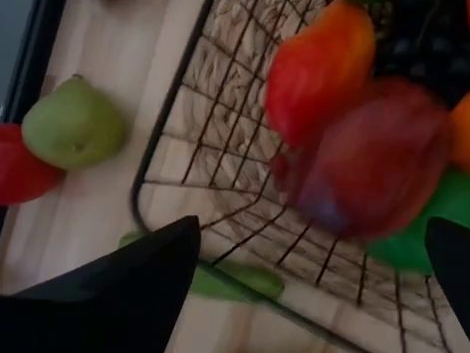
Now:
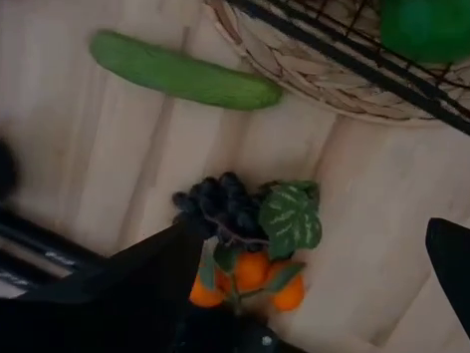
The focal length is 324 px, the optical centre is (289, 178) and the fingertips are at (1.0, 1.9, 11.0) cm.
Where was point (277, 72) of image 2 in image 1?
[276, 265]
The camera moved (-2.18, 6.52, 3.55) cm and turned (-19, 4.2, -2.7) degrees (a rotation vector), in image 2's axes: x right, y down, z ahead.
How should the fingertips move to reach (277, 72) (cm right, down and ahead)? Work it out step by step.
In image 1: (276, 265)
Lens distortion: small
With the camera's turn undone = (276, 265) rotated by (19, -4.2, 2.7) degrees = (251, 154)
Parallax in y = 154 - 72 = 82 px
Pixels from centre = 154 - 178 = -24 px
Depth = (focal length * move down - pixels from centre * move ahead) / parallax = (324 * 6.52 - (-24) * 3.55) / 82 = (2112.48 - (-85.2)) / 82 = 2197.68 / 82 = 26.8 cm
Right of the camera = (x - centre x) * depth / focal length = (277 - 289) * 26.8 / 324 = -1.0 cm
Down from the camera = (y - centre y) * depth / focal length = (72 - 178) * 26.8 / 324 = -8.8 cm
Offset = (right, down, depth) - fingertips = (-1.0, -8.8, 26.8) - (1.0, 1.9, 11.0) = (-2.0, -10.7, 15.8) cm
Between the fingers? no
